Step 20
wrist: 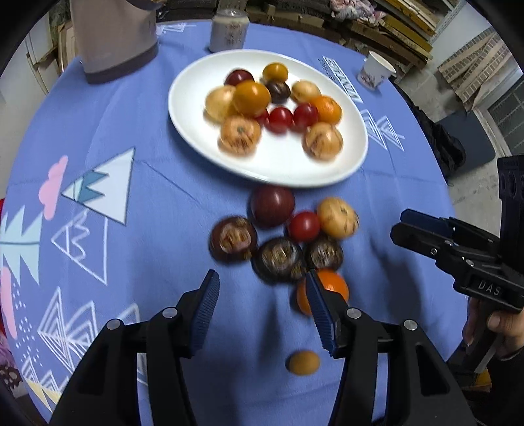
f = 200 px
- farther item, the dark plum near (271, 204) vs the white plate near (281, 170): the white plate
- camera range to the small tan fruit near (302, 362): 0.147 metres
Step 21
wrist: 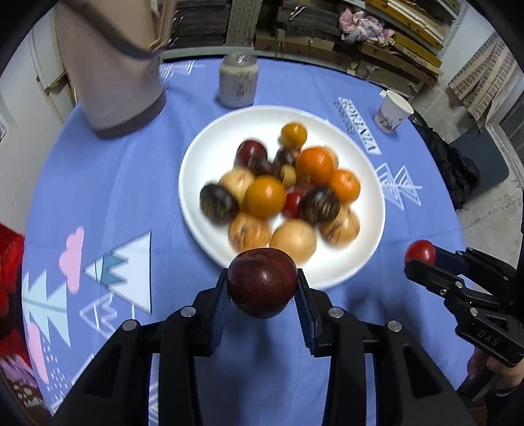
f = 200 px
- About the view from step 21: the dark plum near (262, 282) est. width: 0.036 metres
